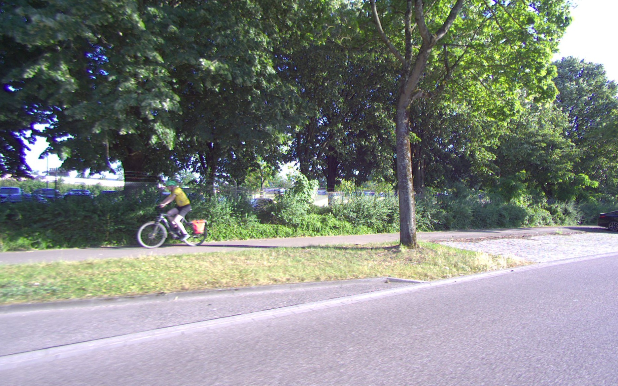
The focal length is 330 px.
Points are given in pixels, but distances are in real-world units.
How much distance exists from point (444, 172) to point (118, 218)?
24.1 m

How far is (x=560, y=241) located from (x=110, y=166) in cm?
1790

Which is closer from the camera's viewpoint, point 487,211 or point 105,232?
point 105,232

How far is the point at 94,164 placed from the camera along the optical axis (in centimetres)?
1167

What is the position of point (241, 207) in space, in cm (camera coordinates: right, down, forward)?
(-255, 53, 1248)

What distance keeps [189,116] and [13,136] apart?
6.70 metres

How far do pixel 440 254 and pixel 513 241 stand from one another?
609cm

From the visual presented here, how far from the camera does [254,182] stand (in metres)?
54.2

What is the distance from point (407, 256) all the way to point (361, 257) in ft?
4.60

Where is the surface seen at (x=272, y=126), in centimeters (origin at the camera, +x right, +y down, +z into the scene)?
(-103, -178, 936)

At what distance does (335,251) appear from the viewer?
9.26 m

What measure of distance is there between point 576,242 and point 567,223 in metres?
12.8

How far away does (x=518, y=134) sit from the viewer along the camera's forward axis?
21879mm

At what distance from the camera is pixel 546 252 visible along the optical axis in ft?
34.6

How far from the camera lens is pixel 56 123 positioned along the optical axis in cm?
1060

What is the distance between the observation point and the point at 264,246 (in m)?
9.69

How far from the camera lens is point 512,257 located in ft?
29.6

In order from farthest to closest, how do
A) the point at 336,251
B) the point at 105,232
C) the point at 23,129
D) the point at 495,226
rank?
the point at 495,226 → the point at 23,129 → the point at 105,232 → the point at 336,251

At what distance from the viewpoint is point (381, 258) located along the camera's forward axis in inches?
337

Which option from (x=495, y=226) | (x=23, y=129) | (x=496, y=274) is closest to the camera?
(x=496, y=274)

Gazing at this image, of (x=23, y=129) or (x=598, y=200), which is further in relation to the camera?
(x=598, y=200)

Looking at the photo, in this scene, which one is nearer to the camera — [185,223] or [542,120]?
[185,223]

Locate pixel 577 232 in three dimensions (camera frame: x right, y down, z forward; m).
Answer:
(14.69, 2.09, 17.90)
